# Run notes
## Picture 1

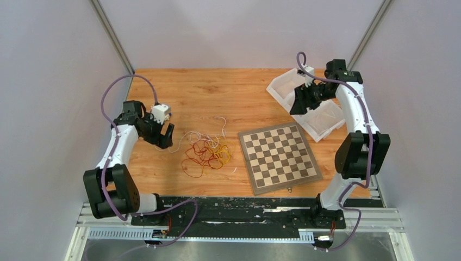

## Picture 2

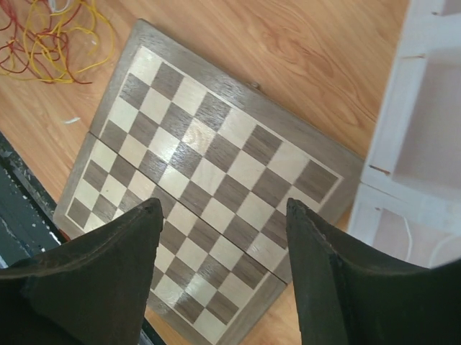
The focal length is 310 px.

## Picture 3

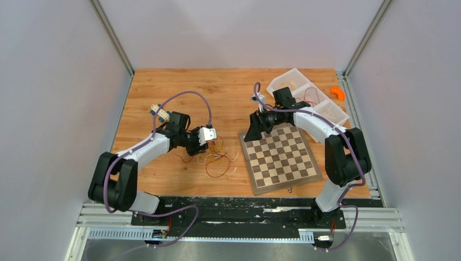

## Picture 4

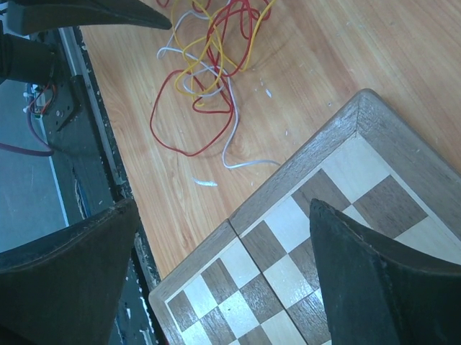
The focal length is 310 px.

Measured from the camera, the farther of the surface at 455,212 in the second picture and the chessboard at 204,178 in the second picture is the chessboard at 204,178 in the second picture.
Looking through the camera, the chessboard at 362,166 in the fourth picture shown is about 7.6 inches away.
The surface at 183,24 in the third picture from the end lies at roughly 13.3 inches from the camera.
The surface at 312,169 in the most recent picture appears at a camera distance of 8.4 inches.
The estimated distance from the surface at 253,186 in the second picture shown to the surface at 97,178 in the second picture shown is 7.8 inches.
